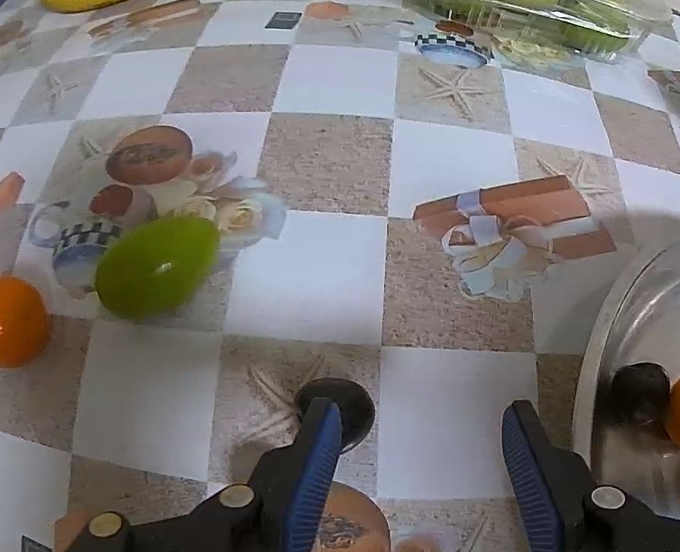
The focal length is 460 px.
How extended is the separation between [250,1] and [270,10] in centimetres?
2.3

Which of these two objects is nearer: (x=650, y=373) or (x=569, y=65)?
(x=650, y=373)

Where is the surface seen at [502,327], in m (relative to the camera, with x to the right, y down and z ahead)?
(0.068, 0.022, 0.183)

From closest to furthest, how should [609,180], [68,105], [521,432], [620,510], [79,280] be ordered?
[620,510] → [521,432] → [79,280] → [609,180] → [68,105]

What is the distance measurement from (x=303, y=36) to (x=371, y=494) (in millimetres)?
259

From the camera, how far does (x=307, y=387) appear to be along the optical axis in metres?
0.158

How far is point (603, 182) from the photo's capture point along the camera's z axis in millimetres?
217

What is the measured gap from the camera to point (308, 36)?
0.864 feet

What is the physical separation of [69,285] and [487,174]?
0.699 ft

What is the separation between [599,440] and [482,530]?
6.2 centimetres

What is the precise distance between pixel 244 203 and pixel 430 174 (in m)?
0.090

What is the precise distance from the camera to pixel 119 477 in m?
0.158

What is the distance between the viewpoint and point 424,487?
0.514 feet

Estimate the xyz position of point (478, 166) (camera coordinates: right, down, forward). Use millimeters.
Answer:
(68, -56, 218)

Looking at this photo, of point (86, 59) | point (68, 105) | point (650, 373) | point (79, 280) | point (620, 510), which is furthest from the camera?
point (86, 59)

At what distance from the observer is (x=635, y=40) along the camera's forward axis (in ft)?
0.789

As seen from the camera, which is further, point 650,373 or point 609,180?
point 609,180

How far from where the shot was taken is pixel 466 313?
18.6cm

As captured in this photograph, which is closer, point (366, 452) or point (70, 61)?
point (366, 452)

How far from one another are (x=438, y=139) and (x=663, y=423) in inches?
6.92

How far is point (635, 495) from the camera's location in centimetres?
14.7

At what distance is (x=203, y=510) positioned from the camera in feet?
0.243

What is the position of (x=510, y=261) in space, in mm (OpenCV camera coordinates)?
(76, -7, 195)
